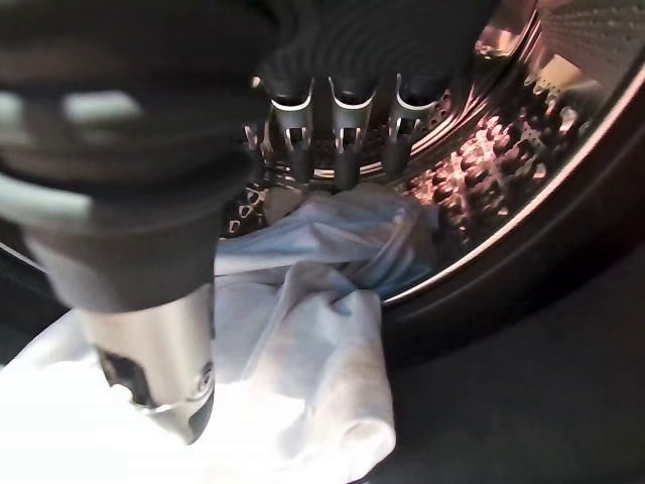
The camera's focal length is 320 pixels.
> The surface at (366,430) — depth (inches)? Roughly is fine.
Around 4 inches.
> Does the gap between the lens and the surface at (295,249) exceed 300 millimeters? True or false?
False.
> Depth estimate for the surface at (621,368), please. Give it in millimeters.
Around 85 millimeters.
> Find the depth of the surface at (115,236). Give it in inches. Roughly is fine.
Around 2 inches.
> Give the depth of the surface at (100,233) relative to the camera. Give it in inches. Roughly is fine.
Around 2 inches.
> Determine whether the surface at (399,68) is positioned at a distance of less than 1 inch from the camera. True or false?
False.
